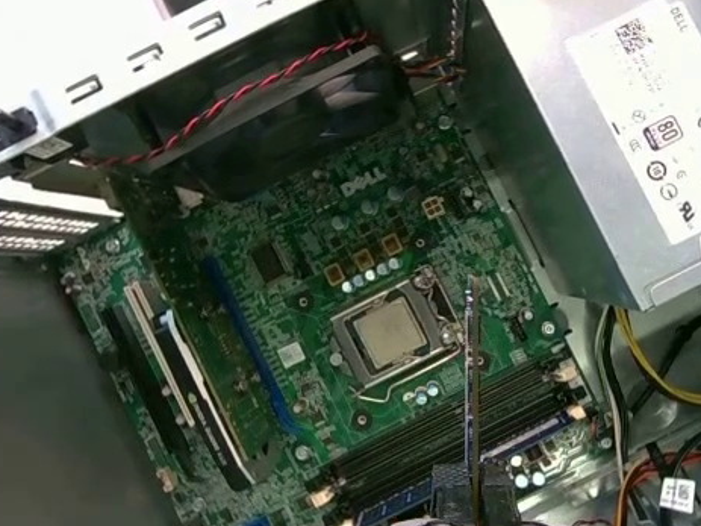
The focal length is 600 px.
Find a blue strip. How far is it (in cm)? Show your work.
Position in the image: (212, 264)
Edge pixels: (207, 257), (294, 434)
Size in pixels = √((294 − 207)² + (434 − 257)²) = 197 px
Real size ≈ 11.2 cm
Distance from the camera = focal length × real size / size in pixels = 600 × 11.2 / 197 = 34.1 cm
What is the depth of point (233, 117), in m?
0.203
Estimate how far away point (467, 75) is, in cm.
29.4
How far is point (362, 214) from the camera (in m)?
0.345
